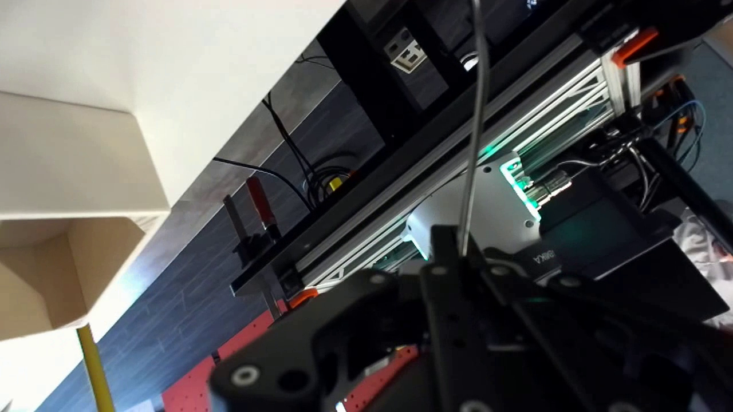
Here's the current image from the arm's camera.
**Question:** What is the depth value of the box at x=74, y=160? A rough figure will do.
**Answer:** Looks like 18 centimeters.

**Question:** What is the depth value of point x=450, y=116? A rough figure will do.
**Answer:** Looks like 42 centimeters.

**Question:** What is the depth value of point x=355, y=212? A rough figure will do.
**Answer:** Looks like 51 centimeters.

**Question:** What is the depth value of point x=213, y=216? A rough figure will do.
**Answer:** Looks like 223 centimeters.

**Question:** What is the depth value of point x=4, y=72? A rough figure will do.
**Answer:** Looks like 17 centimeters.

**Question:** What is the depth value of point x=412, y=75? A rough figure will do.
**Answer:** Looks like 156 centimeters.

